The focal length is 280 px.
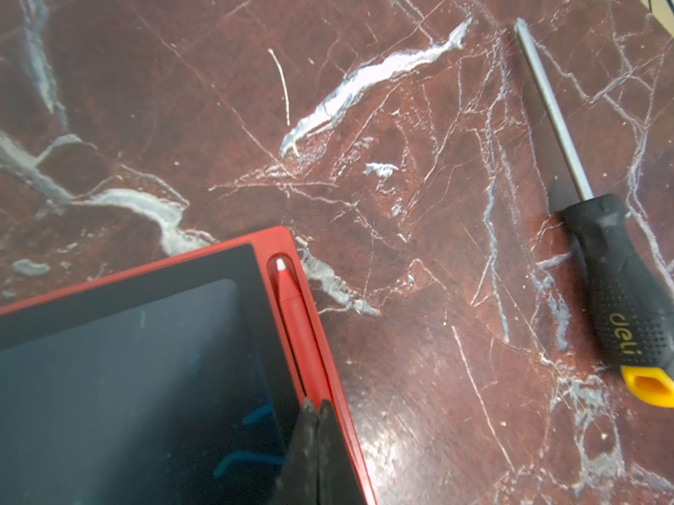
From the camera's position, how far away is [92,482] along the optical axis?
0.267 ft

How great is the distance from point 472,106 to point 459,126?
1.4 cm

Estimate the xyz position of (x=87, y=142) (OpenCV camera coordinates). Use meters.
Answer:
(-0.091, -0.038, 0.096)

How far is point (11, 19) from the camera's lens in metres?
0.10

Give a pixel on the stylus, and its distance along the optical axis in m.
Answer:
(295, 314), 0.102 m

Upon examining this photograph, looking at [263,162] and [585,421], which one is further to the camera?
[585,421]

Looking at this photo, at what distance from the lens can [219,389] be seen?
0.311 ft

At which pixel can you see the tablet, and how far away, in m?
(87,371), 0.085 m

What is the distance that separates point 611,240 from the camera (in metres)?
0.14

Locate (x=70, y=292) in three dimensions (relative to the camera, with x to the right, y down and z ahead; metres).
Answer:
(-0.088, 0.012, 0.087)

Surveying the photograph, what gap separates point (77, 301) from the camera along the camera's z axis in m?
0.09

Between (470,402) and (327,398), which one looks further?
(470,402)

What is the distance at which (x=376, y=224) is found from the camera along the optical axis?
124 millimetres

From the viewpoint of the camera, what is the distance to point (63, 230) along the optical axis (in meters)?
0.09

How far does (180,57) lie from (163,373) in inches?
4.52

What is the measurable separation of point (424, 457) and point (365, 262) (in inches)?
2.95

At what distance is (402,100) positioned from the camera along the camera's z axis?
0.14 meters

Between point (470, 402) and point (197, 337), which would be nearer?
point (197, 337)

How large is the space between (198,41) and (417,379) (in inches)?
6.29
